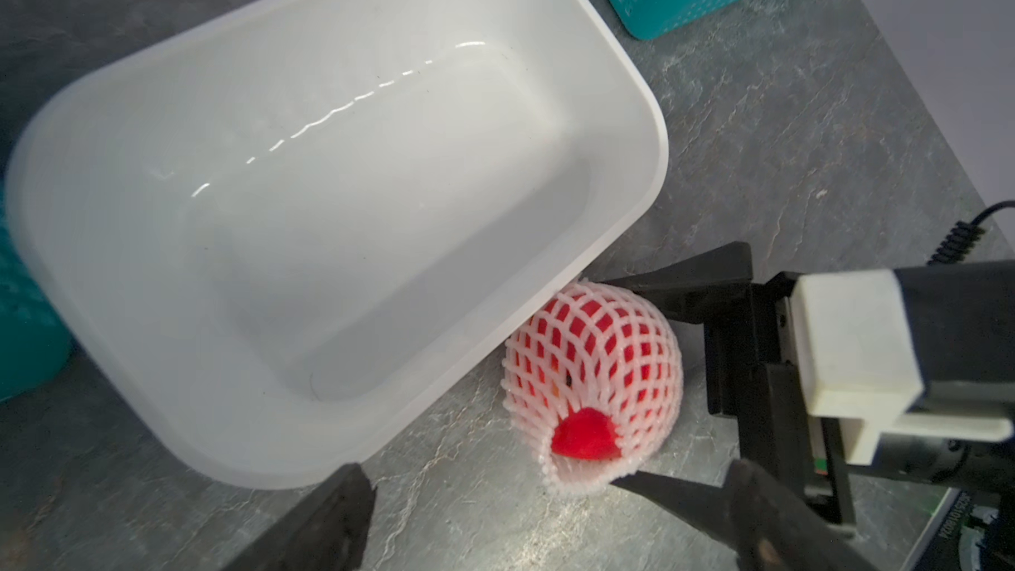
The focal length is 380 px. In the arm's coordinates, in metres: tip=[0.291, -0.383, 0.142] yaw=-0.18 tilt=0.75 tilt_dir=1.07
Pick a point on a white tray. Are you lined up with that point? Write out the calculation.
White tray: at (306, 198)
Spot straight below the gripper: (477, 419)
Gap right in the image ≈ -0.097 m
Gap up in the image ≈ 0.112 m
Image right, in the arm's axes = (cos(yaw), sin(yaw)) = (cos(-0.18), sin(-0.18)) = (0.984, -0.179)
Image up, in the arm's axes = (-sin(yaw), cos(yaw)) = (0.179, 0.984)
Move = gap right · image right + gap up · image up = -0.097 · (0.984, -0.179) + 0.112 · (0.179, 0.984) = (-0.075, 0.128) m
New position = tip + move = (0.291, -0.383) + (-0.075, 0.128) = (0.216, -0.255) m
Distance to move = √((-0.075)² + 0.128²) = 0.148 m
Lined up (within 0.02 m)? 0.148 ≥ 0.02, so no
